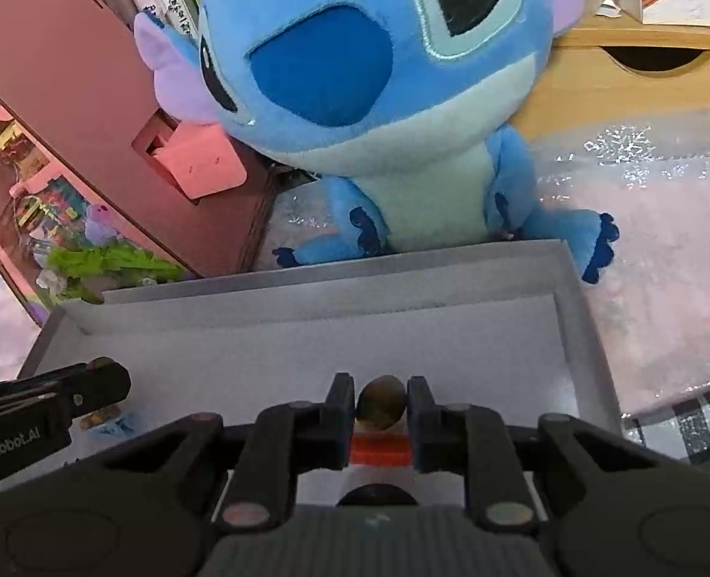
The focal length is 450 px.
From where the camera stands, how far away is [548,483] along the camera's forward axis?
0.074 m

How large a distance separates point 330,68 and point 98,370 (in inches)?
6.41

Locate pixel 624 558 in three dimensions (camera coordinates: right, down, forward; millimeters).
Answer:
(33, 34, 42)

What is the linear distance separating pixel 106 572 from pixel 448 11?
150mm

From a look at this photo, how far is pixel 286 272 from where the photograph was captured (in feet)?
0.677

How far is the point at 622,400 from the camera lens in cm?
15.4

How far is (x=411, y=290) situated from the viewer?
0.201 meters

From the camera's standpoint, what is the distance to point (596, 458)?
2.78 inches

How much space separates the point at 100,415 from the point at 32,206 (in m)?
0.139

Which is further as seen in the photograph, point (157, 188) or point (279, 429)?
point (157, 188)

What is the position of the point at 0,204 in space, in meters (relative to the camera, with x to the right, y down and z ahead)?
(-0.220, -0.050, 0.211)

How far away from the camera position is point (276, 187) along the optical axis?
299 mm

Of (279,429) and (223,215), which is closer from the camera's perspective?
(279,429)

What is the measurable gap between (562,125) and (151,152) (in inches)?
9.29

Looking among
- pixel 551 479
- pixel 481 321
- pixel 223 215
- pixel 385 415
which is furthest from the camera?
pixel 223 215

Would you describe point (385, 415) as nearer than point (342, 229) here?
Yes

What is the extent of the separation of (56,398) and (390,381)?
0.433 ft

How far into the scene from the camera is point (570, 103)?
23.0cm

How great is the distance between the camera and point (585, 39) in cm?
20.5

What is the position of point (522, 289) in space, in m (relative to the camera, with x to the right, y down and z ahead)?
(0.074, 0.000, 0.191)

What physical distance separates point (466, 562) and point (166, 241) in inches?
7.97

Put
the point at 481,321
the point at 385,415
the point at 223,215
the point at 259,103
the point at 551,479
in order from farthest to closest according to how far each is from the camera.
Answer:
the point at 223,215
the point at 481,321
the point at 385,415
the point at 259,103
the point at 551,479

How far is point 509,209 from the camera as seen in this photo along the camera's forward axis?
179mm
